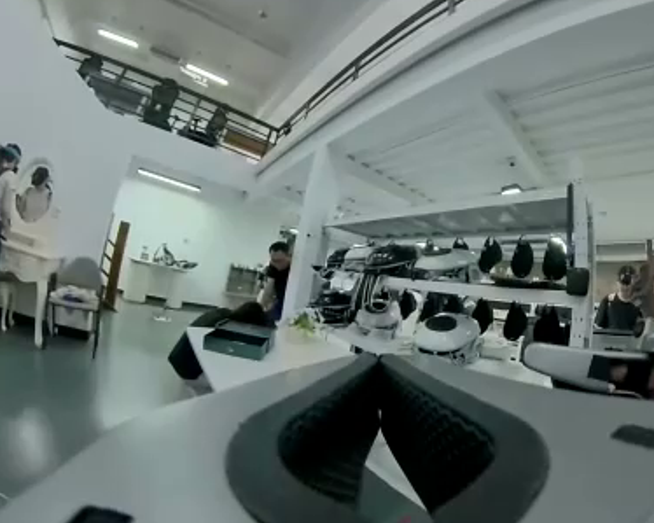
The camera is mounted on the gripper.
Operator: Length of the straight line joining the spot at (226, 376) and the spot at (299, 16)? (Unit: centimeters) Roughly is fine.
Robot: 572 cm.
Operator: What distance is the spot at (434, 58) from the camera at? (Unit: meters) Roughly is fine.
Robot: 1.33 m.
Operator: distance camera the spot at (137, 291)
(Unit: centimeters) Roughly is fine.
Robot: 453 cm.
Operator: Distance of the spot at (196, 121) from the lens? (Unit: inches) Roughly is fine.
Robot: 167 in.
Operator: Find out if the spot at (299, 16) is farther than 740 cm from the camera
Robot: No.
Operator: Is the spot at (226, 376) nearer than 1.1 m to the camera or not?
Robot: Yes.
